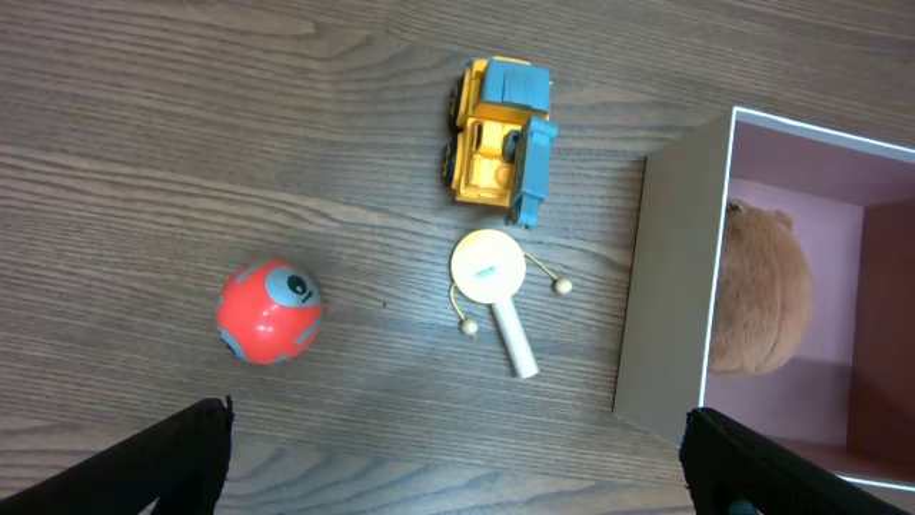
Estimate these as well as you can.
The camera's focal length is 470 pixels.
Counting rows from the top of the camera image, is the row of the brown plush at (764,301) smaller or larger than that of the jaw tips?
The row number is smaller for the brown plush at (764,301).
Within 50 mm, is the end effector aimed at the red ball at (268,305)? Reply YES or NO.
NO.
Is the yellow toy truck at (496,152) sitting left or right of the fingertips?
Should be right.
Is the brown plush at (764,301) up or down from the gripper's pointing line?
It's down in the gripper's frame.
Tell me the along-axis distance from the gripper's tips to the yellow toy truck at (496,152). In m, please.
0.200 m along the approach axis.
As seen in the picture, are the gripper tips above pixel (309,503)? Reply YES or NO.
YES.
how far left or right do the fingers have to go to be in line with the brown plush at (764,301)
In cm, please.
It's 17.1 cm to the right.
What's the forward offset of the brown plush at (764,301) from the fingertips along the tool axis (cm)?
About 15.2 cm along the axis.
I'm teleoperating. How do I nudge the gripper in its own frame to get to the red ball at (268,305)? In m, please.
Shift 0.102 m to the left, 0.059 m down and 0.139 m forward.
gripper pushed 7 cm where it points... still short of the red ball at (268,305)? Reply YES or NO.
YES.
